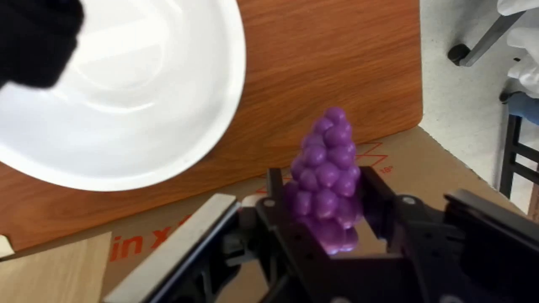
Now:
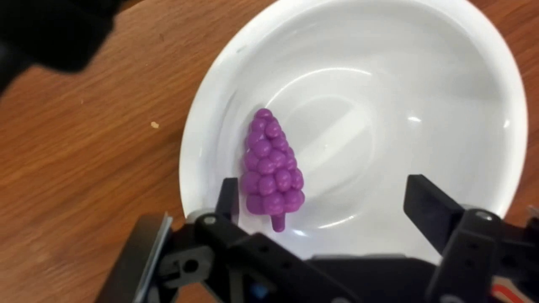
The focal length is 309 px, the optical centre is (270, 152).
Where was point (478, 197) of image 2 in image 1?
[211, 98]
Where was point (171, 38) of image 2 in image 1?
out of view
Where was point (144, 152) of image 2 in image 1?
out of view
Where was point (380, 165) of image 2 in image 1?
[143, 54]
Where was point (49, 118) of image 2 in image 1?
out of view
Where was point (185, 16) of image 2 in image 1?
out of view
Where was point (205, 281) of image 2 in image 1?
on the gripper
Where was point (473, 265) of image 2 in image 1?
on the gripper
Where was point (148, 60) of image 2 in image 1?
out of view
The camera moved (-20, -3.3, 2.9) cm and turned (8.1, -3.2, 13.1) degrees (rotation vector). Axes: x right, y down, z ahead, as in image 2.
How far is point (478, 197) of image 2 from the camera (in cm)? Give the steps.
Match in image 1: (211, 98)
Lens distortion: small
Corrected for the turn = (211, 98) rotated by (-8.1, 3.2, -13.1) degrees = (224, 155)
Shift in x = 224 - 478 = -254 px
Pixels from centre = 224 - 270 = -46 px
Depth = (focal length * move right - pixels from centre * move ahead) / shift = (309 * (-20) - (-46) * 2.9) / (-254) = (-6180 - (-133.4)) / (-254) = -6046.6 / (-254) = 23.8 cm
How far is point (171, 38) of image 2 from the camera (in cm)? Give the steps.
Match in image 1: out of view, so can't triangulate
Estimated depth: about 20.8 cm
